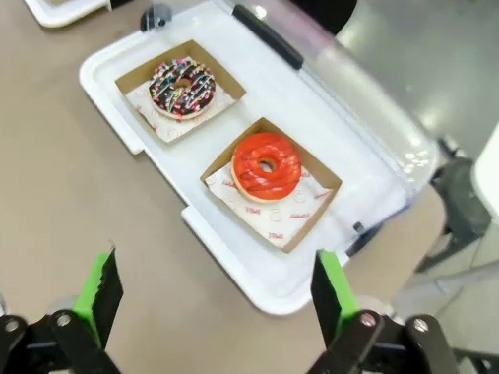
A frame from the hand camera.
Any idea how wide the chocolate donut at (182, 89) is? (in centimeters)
I'd put it at 9.4 cm.

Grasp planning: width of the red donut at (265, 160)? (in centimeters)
About 8.8 cm.

